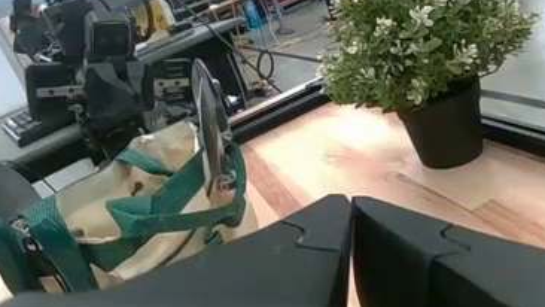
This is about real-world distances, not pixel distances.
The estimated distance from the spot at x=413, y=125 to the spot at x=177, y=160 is 228 mm.
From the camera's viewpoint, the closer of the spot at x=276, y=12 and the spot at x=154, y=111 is the spot at x=154, y=111.
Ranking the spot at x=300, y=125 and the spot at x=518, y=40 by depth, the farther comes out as the spot at x=300, y=125.
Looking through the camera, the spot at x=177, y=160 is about 419 mm away.
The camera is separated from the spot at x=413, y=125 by 472 mm.
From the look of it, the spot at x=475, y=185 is 430 mm from the camera.
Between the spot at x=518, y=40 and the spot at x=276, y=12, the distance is 4722 mm.
